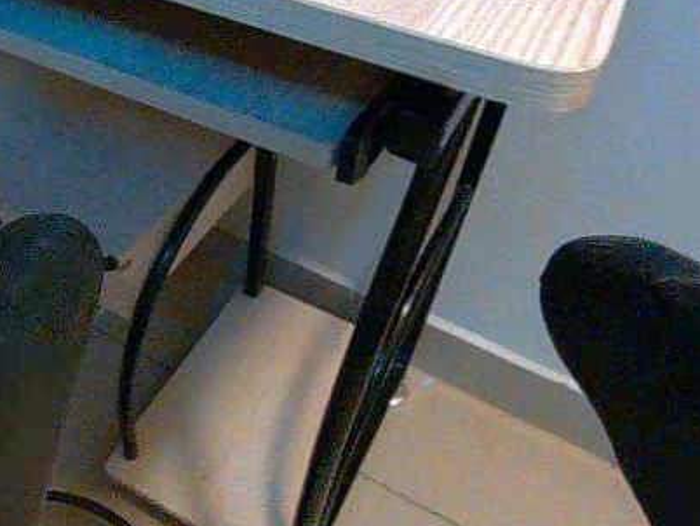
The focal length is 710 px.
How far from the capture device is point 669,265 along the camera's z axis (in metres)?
0.086

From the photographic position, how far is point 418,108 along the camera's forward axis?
0.272 m

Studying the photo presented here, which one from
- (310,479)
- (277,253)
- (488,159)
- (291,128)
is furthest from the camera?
(277,253)

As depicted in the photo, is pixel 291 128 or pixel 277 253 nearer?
pixel 291 128

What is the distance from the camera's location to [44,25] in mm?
280

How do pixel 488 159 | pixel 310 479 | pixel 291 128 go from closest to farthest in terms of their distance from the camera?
pixel 291 128 → pixel 310 479 → pixel 488 159

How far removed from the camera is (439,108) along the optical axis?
0.276 m

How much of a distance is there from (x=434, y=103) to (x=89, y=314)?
0.208m

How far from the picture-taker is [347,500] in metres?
0.862

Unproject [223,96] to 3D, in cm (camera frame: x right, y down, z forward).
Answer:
(-4.8, -6.4, 26.2)

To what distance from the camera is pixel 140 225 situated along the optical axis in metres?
0.596

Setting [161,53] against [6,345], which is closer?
[6,345]

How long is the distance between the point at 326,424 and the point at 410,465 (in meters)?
0.458

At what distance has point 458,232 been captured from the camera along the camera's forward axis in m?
0.740

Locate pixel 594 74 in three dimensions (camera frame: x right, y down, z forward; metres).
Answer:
(0.065, -0.050, 0.190)

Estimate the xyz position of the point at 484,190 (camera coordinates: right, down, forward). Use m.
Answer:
(0.141, -0.077, 0.755)

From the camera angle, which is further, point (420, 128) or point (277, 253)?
point (277, 253)

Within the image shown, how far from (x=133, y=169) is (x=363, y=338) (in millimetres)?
333

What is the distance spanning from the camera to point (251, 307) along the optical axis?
95.0 cm

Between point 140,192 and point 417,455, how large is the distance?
1.636ft

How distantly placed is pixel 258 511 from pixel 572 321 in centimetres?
73.2

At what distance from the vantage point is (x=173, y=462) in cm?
79.4

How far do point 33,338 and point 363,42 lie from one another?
148mm
